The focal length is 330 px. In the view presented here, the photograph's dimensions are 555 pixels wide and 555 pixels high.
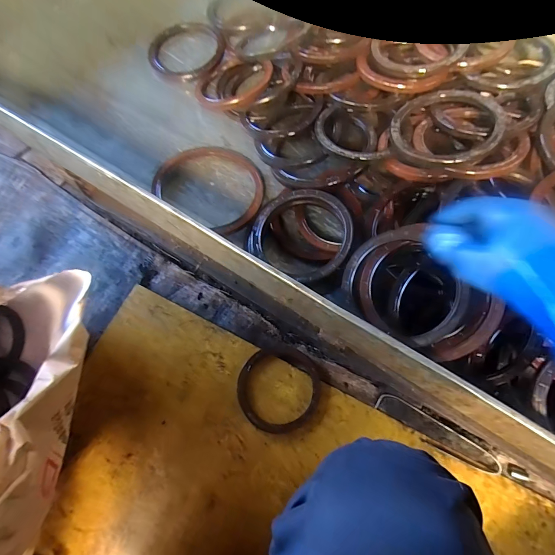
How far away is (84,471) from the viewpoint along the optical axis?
0.55m

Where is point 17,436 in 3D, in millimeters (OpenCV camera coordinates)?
(-286, 175, 365)

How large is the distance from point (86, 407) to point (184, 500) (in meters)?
0.23

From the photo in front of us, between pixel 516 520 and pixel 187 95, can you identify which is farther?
pixel 187 95

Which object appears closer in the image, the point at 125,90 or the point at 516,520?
the point at 516,520

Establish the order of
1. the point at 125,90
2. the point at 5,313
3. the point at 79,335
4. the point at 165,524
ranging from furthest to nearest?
the point at 125,90 → the point at 5,313 → the point at 165,524 → the point at 79,335

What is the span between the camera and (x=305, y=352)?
2.048 feet

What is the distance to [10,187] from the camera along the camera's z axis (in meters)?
0.72

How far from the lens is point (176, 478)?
1.803ft

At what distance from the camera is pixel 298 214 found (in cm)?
55.2

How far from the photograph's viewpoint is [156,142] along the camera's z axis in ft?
2.02

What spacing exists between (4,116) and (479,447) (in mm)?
919

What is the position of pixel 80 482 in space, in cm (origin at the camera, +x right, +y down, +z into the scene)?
(-32.2, 33.6, 54.4)

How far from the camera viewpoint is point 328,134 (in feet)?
1.85

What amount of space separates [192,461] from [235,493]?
86 millimetres

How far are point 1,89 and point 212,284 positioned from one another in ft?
1.67

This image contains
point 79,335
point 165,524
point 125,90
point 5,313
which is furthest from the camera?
point 125,90

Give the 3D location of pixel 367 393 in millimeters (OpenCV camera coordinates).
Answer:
(161, 208, 598)

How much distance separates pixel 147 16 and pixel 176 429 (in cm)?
85.0

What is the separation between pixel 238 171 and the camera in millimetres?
601

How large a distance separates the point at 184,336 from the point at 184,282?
11.0cm

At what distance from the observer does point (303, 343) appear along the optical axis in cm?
62.9
